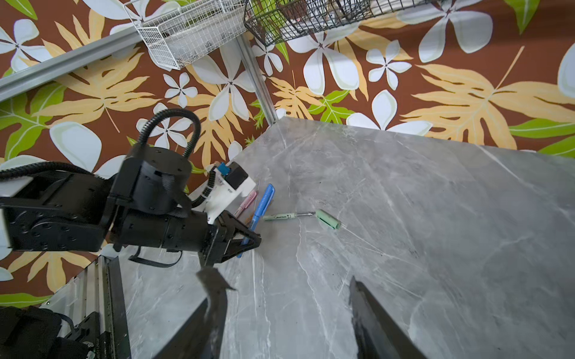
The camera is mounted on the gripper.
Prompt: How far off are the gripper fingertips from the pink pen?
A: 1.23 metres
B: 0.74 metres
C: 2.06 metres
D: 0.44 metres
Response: D

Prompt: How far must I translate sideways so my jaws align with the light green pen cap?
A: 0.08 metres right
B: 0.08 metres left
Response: A

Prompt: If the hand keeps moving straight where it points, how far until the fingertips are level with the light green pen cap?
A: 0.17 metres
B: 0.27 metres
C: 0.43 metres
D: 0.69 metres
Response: B

